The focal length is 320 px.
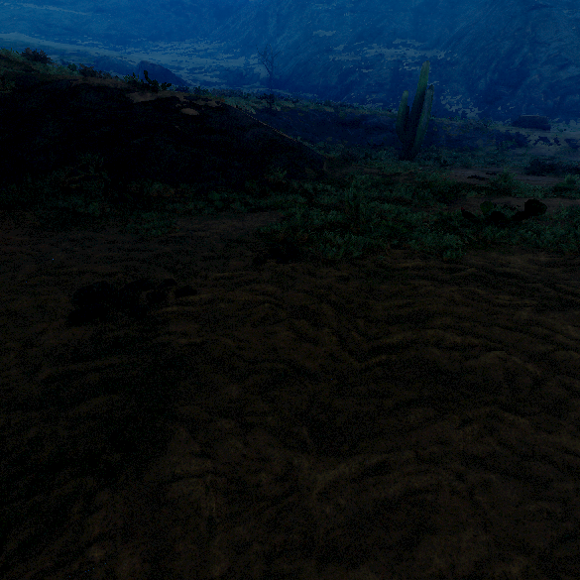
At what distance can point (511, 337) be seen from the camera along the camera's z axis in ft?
6.32

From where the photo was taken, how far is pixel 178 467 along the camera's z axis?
1105mm

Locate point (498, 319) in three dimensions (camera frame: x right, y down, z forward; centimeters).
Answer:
(138, 19, 212)

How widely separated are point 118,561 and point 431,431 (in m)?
1.12

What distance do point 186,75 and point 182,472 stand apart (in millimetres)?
67596

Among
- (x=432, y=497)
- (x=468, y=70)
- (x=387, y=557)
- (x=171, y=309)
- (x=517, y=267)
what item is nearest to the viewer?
(x=387, y=557)

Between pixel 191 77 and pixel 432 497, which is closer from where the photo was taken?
pixel 432 497

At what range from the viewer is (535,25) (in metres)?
38.4

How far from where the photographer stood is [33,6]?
231ft

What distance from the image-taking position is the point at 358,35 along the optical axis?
55528mm

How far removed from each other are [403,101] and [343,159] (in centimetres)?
562

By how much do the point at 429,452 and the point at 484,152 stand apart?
78.9 ft

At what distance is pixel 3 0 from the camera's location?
6949cm

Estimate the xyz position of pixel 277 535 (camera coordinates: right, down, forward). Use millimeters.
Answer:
(-39, 721, 951)

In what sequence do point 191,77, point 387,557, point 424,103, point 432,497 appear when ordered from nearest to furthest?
point 387,557
point 432,497
point 424,103
point 191,77

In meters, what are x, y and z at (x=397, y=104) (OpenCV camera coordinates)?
(13.44, -23.47, 39.51)

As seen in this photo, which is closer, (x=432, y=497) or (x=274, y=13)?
(x=432, y=497)

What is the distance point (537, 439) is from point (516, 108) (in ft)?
146

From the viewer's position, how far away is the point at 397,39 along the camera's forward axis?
5346cm

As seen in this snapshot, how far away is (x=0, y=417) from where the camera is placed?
131 centimetres

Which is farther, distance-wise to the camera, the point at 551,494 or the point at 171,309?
the point at 171,309

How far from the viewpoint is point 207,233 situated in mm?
4083

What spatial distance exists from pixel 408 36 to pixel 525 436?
72.3 meters
